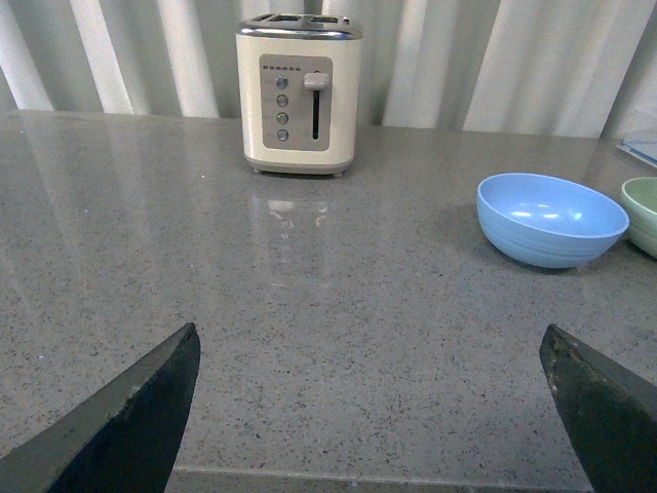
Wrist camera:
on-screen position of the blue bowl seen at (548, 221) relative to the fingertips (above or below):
Above.
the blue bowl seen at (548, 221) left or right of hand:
Right.
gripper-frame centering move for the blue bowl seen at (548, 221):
Right by 8.9 inches, down by 4.6 inches.
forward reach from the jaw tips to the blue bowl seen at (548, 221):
12.3 inches.
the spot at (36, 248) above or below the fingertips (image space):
Above.
